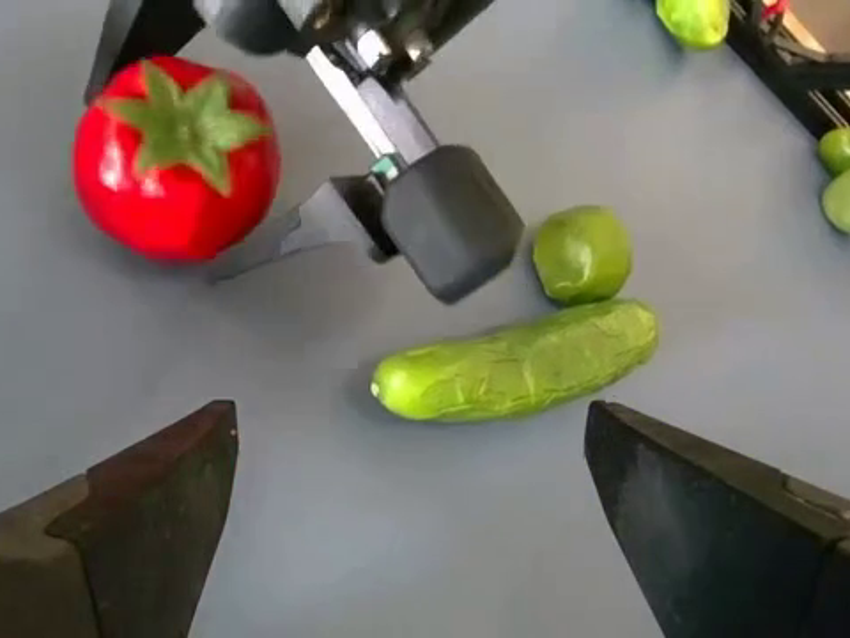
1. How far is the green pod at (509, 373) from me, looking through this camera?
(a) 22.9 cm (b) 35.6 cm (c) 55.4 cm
(a)
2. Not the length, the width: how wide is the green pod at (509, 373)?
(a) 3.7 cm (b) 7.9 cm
(a)
